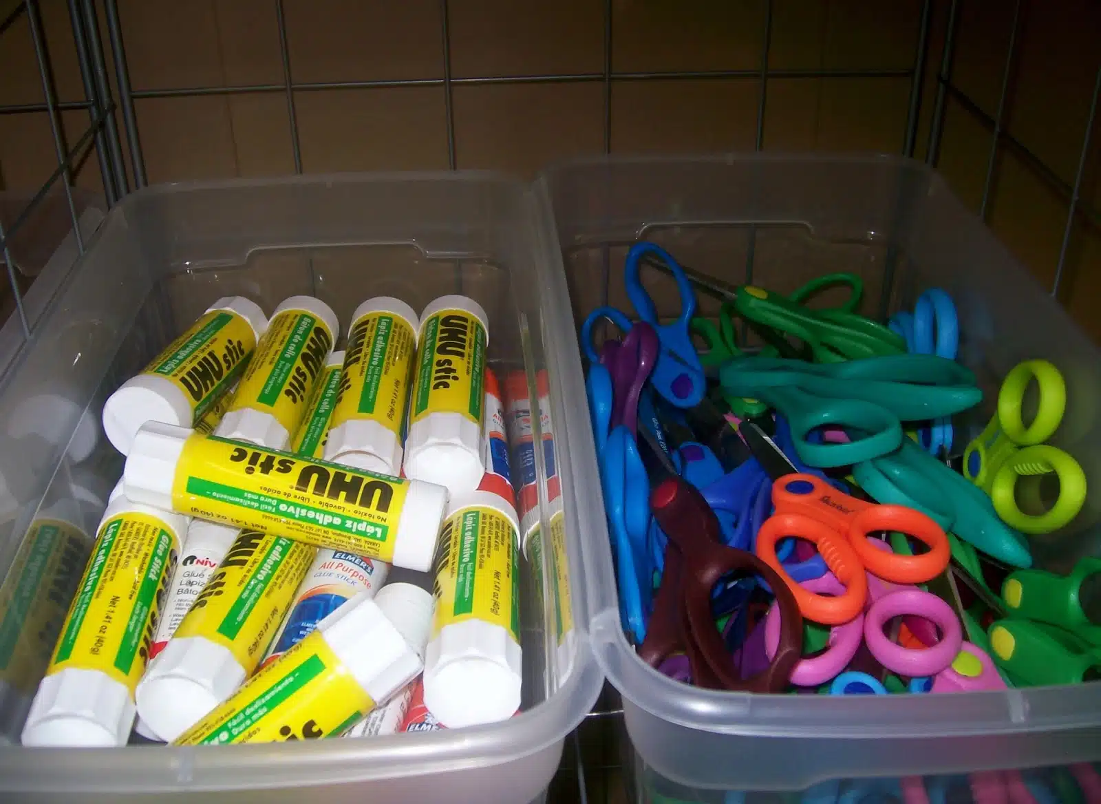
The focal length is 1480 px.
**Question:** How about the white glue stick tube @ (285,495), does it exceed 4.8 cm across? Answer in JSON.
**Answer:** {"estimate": false}

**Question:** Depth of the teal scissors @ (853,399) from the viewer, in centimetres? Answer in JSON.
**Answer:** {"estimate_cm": 58.0}

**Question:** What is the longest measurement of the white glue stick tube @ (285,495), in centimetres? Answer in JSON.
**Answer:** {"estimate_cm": 11.5}

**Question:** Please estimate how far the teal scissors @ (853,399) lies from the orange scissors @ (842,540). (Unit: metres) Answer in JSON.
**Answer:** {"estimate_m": 0.076}

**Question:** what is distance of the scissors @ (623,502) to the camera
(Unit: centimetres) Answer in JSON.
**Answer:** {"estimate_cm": 56.3}

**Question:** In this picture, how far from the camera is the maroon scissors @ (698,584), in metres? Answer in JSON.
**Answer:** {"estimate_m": 0.507}

